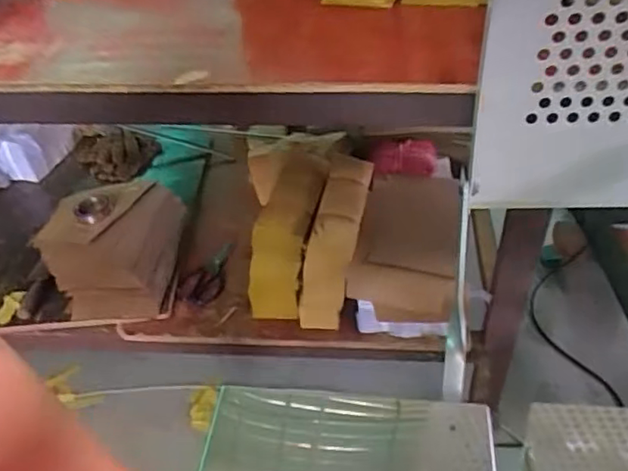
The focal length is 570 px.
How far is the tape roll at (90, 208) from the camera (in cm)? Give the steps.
Endpoints: (74, 209), (111, 209)
Real span ≈ 7.9 cm
Apparent span = 111 − 74 = 37 px
Distance from the camera = focal length × real span ÷ apparent span = 570 × 7.9 ÷ 37 = 121.7 cm
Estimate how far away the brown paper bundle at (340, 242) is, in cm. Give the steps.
Endpoints: (351, 156), (312, 329)
Real span ≈ 34.7 cm
Apparent span = √((351 − 312)² + (329 − 156)²) = 177 px
Distance from the camera = focal length × real span ÷ apparent span = 570 × 34.7 ÷ 177 = 111.7 cm
